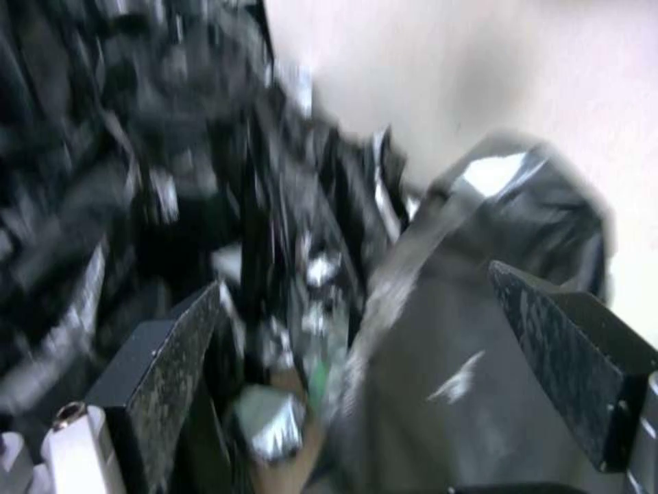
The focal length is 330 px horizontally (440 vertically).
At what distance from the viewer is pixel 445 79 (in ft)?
1.470

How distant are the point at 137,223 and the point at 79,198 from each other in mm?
63

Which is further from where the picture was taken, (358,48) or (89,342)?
(358,48)

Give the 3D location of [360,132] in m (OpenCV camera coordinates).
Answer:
(0.057, -0.156, 0.599)

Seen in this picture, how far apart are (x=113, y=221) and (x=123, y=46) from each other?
212mm

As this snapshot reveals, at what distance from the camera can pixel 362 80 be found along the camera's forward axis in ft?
1.755

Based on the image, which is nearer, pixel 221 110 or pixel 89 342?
pixel 89 342

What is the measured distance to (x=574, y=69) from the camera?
35.2cm

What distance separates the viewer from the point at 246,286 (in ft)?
1.454

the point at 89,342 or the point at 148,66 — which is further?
the point at 148,66

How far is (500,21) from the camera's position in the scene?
372 millimetres

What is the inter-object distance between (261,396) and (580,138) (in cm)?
45.3

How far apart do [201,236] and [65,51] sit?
257 mm

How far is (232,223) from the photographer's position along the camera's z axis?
0.477 metres

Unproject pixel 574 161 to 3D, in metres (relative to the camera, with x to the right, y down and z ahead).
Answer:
(0.300, -0.079, 0.400)

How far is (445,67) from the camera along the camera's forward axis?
0.440m

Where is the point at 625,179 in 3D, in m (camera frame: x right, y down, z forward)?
(0.341, -0.059, 0.376)

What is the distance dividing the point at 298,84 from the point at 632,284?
0.532 m

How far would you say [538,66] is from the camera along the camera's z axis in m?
0.371

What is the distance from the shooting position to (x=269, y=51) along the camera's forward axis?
0.627 metres

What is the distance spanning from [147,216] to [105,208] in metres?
0.052
